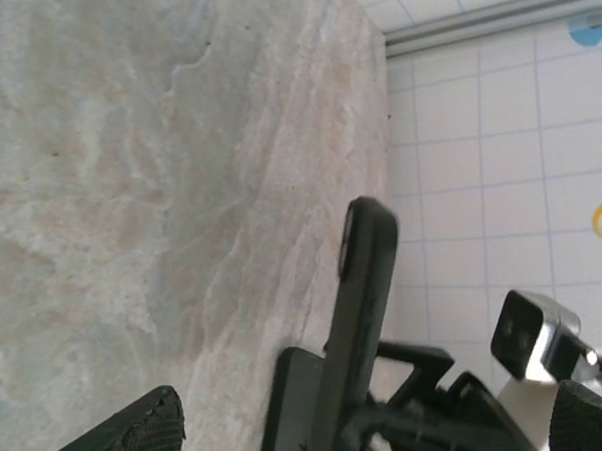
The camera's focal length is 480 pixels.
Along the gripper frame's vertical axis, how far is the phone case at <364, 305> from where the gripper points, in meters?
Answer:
Down 0.039 meters.
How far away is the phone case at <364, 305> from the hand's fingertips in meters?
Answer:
Approx. 0.101 meters.
